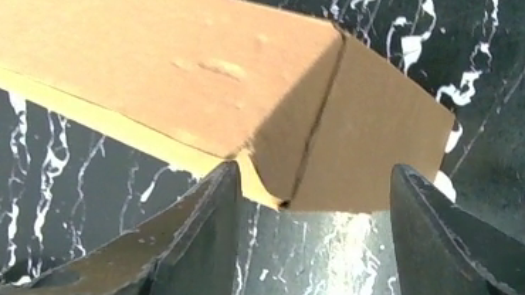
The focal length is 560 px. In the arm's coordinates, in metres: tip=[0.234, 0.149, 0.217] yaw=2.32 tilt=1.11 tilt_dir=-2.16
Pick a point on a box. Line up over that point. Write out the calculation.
Box: at (199, 78)
Going straight down, the gripper lands at: (466, 192)
Gap right in the image ≈ -0.039 m
Gap up in the image ≈ 0.030 m
Image right, in the arm's axes = (cos(yaw), sin(yaw)) = (cos(2.32), sin(2.32)) = (-0.681, 0.732)
Image up, in the arm's axes = (-sin(yaw), cos(yaw)) = (-0.732, -0.681)
Move = gap right * image right + gap up * image up = -0.039 * (-0.681, 0.732) + 0.030 * (-0.732, -0.681) = (0.005, -0.049) m
New position = tip + move = (0.234, 0.149) + (0.005, -0.049) = (0.239, 0.100) m
Distance to move = sqrt(0.005^2 + (-0.049)^2) = 0.049 m
Lined up already (within 0.02 m)? 0.049 >= 0.02, so no
